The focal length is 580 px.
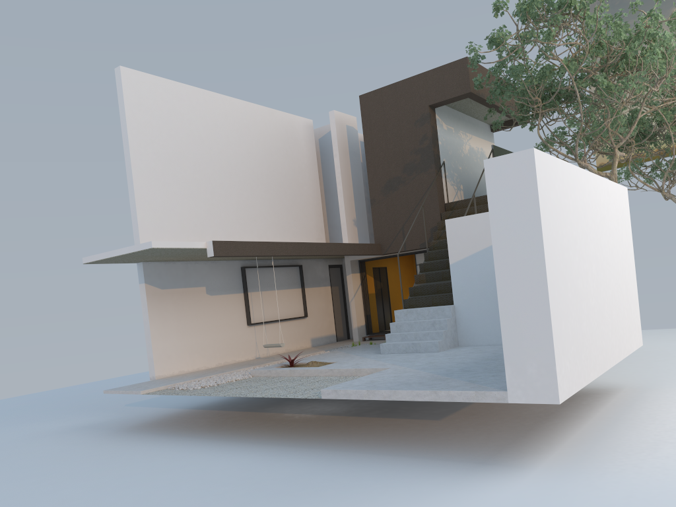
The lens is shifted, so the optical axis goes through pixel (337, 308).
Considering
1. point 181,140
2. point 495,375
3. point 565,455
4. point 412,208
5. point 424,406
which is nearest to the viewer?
point 565,455

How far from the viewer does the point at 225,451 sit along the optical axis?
7.58 metres

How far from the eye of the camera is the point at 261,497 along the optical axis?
5.62 m

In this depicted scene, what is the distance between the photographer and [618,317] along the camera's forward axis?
753 cm

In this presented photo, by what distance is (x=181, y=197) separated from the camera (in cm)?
1157

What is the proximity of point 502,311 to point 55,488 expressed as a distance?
5356mm

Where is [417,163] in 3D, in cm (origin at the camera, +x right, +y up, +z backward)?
(176, 321, -1289)

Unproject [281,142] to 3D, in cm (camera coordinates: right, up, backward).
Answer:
(-136, 400, -1408)

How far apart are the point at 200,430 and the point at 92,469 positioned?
6.60 ft

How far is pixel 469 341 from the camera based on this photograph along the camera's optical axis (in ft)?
33.4

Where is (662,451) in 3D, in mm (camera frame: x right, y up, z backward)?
(3172, -1394, -5697)

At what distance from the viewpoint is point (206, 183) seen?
39.8 ft

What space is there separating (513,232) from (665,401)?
400 centimetres

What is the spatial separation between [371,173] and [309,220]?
81.3 inches

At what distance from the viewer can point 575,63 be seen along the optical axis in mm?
9383

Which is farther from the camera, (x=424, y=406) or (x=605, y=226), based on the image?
(x=424, y=406)

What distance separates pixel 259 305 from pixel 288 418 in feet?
13.8

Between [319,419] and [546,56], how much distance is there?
721cm

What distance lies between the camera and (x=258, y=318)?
13.0m

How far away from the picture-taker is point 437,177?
12694mm

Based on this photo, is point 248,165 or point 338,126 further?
point 338,126

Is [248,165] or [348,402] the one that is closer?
[348,402]

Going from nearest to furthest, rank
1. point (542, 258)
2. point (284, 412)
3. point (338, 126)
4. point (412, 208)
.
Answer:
1. point (542, 258)
2. point (284, 412)
3. point (412, 208)
4. point (338, 126)
